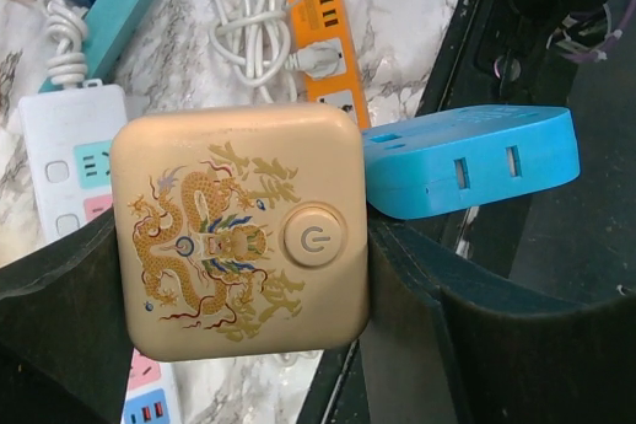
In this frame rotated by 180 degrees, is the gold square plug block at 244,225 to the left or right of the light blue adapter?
right
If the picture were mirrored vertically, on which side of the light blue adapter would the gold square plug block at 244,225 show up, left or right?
left
